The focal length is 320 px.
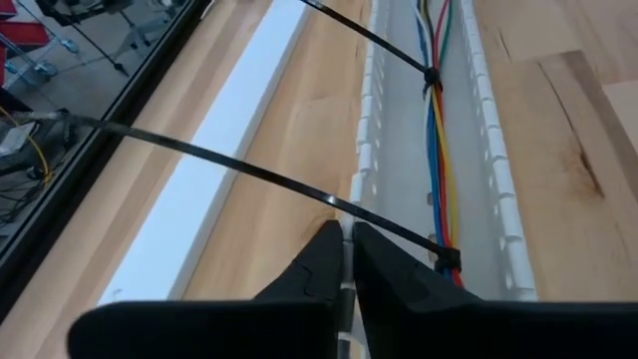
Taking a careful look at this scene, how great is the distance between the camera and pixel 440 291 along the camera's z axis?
0.06 m

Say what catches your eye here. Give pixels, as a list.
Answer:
- cables [438,130]
- flat white strip [192,207]
- ziptie [241,167]

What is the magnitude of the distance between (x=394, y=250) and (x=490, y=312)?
46mm

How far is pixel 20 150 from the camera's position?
2.01 metres

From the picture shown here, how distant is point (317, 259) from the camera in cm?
7.6

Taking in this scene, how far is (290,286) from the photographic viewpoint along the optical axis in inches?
2.50

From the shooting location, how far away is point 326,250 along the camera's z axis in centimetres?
8.1

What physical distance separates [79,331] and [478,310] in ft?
0.15

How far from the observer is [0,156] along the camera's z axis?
6.488 ft

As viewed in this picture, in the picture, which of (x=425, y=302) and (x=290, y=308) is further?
(x=425, y=302)

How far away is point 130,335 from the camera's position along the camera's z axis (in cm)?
3.5

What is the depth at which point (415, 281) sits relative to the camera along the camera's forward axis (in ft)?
0.22

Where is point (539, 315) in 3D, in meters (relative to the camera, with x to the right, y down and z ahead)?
(0.024, 0.015, 0.035)

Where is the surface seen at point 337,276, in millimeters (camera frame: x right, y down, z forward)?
(3, 20, 69)
